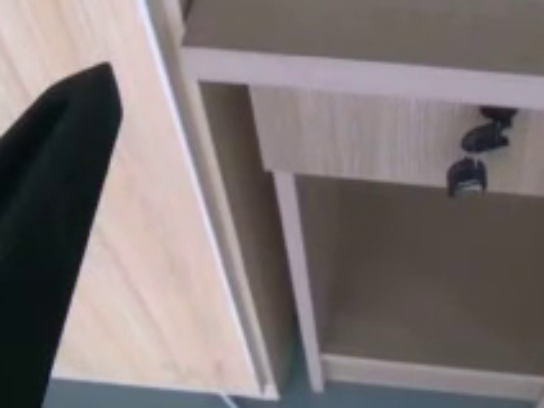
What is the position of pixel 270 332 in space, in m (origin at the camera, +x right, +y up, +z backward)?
(0.000, -0.133, -0.903)

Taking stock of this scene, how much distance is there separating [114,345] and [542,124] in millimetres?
575

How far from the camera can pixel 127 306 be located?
2.660ft

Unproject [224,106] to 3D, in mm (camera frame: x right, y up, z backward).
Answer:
(-31, 64, -564)

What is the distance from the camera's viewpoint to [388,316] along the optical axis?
98.0 cm

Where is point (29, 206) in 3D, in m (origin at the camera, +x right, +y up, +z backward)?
(-0.028, 0.000, -0.103)

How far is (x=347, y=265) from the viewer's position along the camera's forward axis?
1010mm

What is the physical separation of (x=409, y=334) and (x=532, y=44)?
58.1 centimetres

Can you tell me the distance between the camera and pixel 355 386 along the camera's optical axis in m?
1.08

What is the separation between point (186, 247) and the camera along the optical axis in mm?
684

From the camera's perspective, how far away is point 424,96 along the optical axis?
0.45 metres

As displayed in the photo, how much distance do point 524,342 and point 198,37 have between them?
64.1 cm

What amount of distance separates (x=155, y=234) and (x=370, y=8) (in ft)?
0.94

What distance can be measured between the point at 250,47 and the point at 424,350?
1.953 feet

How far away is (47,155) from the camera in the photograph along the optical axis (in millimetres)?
109

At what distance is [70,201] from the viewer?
0.12 m

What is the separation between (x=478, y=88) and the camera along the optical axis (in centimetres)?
43.9
